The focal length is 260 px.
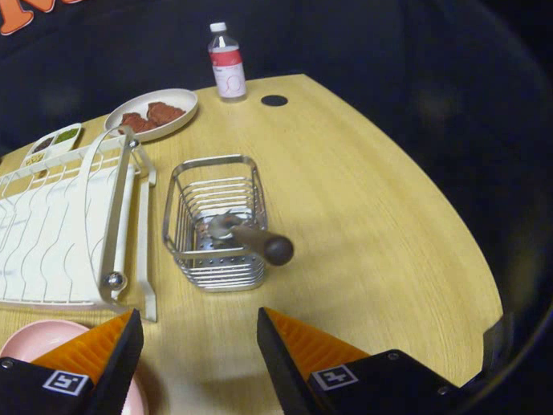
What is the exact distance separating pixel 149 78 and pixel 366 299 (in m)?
0.664

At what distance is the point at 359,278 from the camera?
238mm

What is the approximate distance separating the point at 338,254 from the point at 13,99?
2.818 feet

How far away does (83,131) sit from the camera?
0.451 metres

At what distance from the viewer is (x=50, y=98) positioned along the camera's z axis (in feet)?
1.450

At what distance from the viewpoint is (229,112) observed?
17.83 inches

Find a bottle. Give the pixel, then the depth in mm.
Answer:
[226,63], 408 mm

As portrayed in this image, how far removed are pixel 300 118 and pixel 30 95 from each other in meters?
0.692

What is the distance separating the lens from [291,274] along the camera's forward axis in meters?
0.241

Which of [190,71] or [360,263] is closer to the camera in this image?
[360,263]

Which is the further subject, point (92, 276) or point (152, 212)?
point (152, 212)

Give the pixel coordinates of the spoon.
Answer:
(255, 238)

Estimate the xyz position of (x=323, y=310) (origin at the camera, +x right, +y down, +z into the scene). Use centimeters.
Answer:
(4.8, 10.2, 21.7)

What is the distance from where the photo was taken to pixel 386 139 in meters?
0.384

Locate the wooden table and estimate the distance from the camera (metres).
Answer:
(380, 230), 0.273 metres

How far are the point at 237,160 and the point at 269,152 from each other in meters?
0.158

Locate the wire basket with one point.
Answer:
(215,226)

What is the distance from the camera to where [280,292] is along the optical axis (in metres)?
0.228

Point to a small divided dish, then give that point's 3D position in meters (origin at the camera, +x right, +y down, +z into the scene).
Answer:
(53, 144), at (-0.478, -0.171, 0.411)

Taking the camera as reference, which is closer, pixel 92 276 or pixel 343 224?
pixel 92 276

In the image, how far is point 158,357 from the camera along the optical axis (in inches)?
6.98

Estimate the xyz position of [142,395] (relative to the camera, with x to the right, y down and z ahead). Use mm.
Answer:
(-89, 176, 137)

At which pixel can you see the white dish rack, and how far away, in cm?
(42, 238), 24.5 cm
